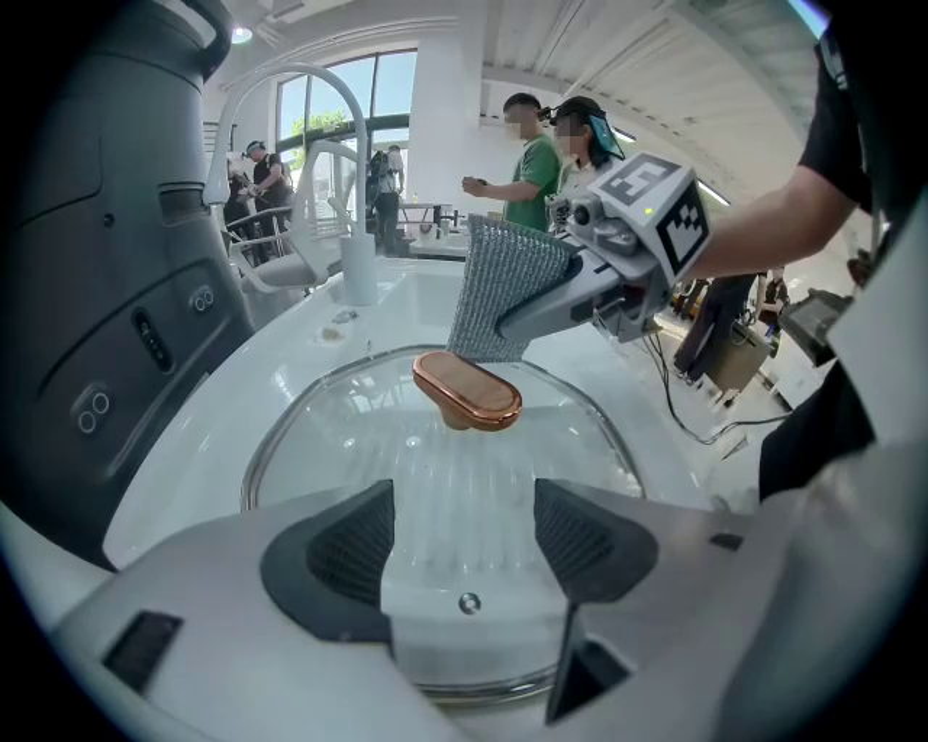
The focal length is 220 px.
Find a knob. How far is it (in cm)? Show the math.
Pixel: (469, 392)
Edge pixels: (412, 368), (513, 423)
Size in the image = sqrt((513 - 412)^2 + (423 - 368)^2) = 115 px
Physical size: about 6.6 cm
Depth = focal length * physical size / size in the image = 220 * 6.6 / 115 = 12.6 cm
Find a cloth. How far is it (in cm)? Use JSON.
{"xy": [502, 292], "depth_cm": 16.6}
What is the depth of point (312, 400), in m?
0.19
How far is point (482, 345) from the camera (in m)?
0.19
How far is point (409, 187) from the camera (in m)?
3.28
